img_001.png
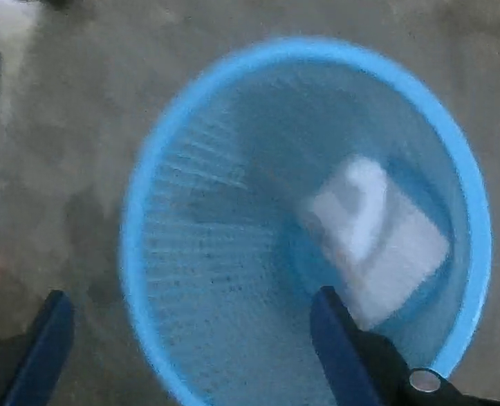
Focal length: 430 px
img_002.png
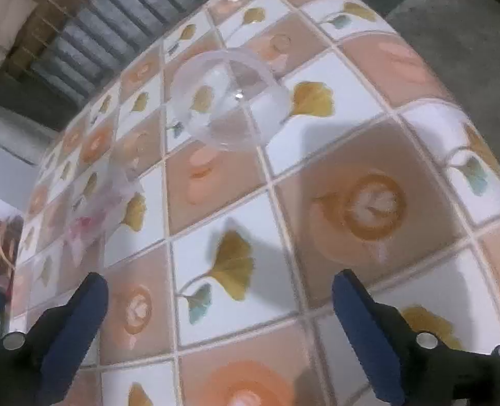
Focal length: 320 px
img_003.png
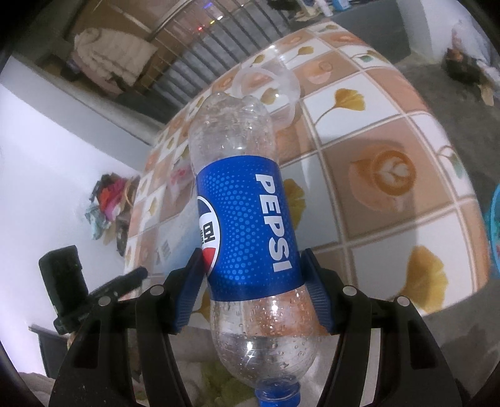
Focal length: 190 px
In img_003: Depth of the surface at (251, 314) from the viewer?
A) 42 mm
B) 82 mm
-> B)
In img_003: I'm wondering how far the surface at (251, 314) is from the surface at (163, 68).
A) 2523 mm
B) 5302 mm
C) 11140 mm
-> A)
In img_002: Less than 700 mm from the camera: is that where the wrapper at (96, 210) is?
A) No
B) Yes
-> B)
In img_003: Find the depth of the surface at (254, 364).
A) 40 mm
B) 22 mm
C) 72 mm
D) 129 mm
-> C)
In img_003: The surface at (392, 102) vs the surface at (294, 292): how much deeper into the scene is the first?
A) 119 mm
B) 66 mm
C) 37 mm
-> C)
